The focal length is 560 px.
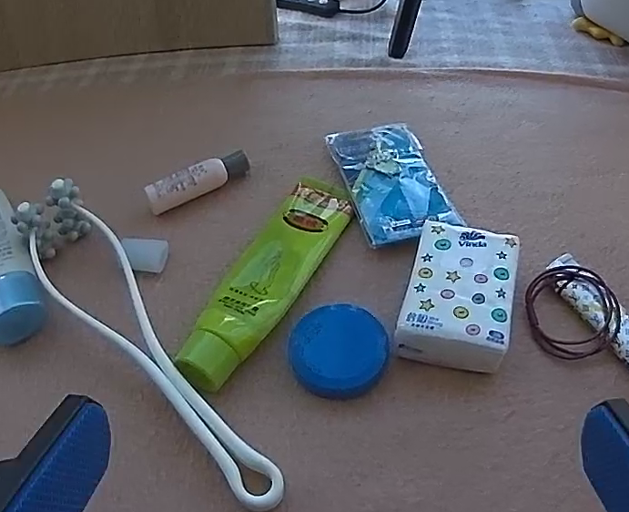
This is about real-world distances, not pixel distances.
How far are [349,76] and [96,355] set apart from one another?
292mm

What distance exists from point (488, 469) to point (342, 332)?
0.099 metres

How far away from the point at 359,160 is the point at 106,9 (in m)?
0.311

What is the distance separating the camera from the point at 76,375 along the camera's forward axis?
0.292 metres

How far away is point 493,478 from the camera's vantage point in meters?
0.237

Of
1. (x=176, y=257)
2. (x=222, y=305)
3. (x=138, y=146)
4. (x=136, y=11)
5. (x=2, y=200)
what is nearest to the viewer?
(x=222, y=305)

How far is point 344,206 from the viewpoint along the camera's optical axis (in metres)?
0.348

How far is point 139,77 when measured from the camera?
18.98 inches

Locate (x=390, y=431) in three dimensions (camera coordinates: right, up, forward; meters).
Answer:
(0.036, -0.084, 0.259)

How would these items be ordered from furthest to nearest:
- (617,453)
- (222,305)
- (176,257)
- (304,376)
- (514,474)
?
(176,257) > (222,305) > (304,376) > (514,474) > (617,453)

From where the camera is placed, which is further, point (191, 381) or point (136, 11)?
point (136, 11)

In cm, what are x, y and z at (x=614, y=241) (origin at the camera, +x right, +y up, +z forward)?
(18.6, 0.8, 31.4)

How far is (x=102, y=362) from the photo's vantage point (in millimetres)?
296

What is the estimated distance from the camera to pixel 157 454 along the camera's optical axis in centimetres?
26.1

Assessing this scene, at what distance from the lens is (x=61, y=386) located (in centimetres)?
28.8

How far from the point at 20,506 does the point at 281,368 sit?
8.54 inches

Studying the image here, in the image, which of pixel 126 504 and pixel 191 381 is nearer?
pixel 126 504

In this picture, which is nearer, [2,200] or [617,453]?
[617,453]

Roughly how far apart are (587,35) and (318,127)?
0.300 metres

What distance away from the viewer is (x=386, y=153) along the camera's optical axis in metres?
0.368

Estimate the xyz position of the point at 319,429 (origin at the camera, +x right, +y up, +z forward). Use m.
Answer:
(0.002, -0.084, 0.263)

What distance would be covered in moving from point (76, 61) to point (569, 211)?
0.484m

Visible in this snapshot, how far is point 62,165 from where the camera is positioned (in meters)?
0.412
